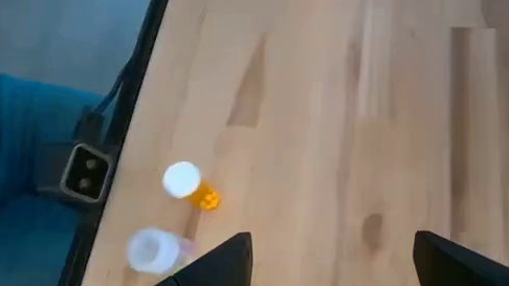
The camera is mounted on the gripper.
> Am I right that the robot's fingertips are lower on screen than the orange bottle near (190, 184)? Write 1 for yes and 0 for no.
1
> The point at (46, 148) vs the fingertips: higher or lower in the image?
higher
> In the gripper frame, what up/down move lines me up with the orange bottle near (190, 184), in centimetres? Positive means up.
-3.2
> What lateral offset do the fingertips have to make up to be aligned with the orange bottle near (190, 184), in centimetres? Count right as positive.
-9.7
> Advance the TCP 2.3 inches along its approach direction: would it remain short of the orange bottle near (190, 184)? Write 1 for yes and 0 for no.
1
